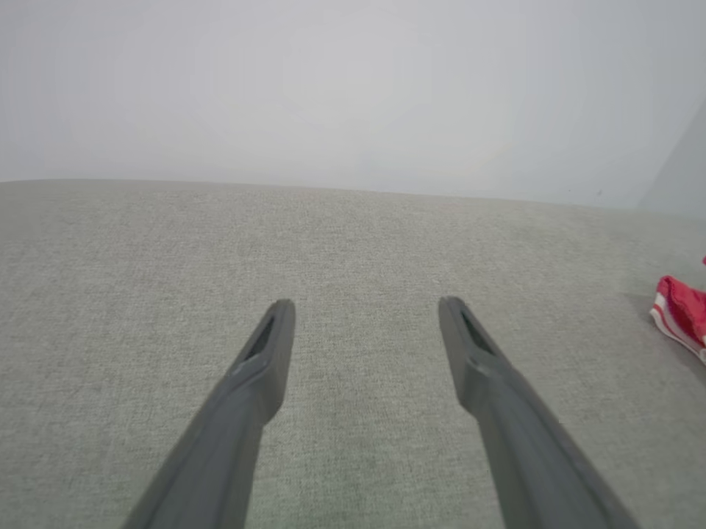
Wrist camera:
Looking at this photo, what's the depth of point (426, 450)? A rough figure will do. about 169 millimetres
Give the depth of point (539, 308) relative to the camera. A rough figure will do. about 250 millimetres
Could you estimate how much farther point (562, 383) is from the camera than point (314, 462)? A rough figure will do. about 42 millimetres
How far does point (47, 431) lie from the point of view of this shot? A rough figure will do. about 161 millimetres
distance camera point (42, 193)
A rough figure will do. about 327 millimetres
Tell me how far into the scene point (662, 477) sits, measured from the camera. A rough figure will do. about 169 millimetres
